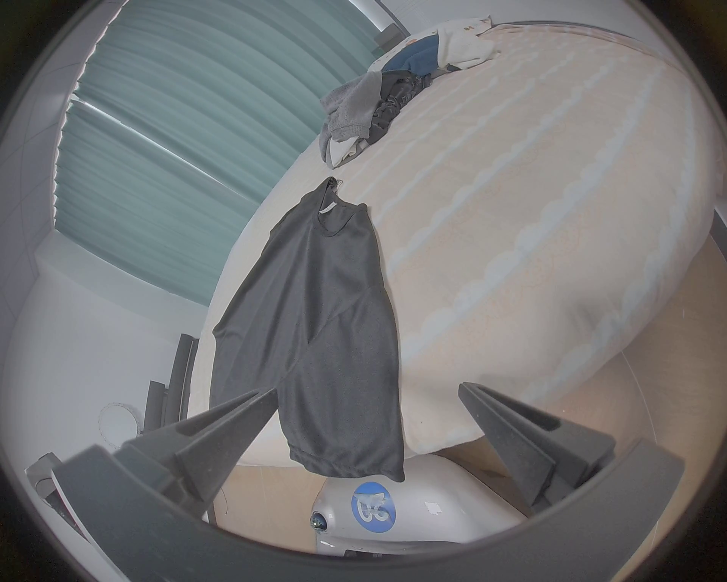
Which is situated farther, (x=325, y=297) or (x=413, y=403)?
(x=325, y=297)

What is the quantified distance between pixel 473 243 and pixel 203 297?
289.4 centimetres

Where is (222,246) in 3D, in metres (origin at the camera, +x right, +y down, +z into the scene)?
(-1.412, -0.451, 1.682)

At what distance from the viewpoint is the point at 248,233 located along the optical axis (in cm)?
103.2

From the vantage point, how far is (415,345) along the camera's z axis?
0.455 ft

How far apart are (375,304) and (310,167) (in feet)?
2.195

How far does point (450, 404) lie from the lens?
110 mm

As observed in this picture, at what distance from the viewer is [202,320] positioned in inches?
81.38

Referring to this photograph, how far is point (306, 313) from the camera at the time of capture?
0.233 meters

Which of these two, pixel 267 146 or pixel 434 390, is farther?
pixel 267 146

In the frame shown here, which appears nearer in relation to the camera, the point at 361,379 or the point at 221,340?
the point at 361,379

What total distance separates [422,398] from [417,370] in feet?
0.067

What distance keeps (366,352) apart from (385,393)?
38 mm

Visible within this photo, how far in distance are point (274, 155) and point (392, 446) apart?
1.782 metres

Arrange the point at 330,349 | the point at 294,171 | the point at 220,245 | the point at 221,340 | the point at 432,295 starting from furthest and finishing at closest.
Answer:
the point at 220,245 > the point at 294,171 > the point at 221,340 > the point at 330,349 > the point at 432,295

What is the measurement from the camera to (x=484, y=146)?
0.157 metres

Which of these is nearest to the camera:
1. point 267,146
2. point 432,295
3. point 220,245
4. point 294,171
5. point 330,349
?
point 432,295

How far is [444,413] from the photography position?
111 mm

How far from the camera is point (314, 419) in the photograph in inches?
6.47

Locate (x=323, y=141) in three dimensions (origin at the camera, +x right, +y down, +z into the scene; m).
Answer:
(-0.105, -0.391, 0.429)

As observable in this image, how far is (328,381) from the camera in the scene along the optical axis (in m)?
0.172

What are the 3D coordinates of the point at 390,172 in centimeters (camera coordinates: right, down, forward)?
(3.9, -17.0, 25.4)

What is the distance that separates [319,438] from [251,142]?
1786 mm
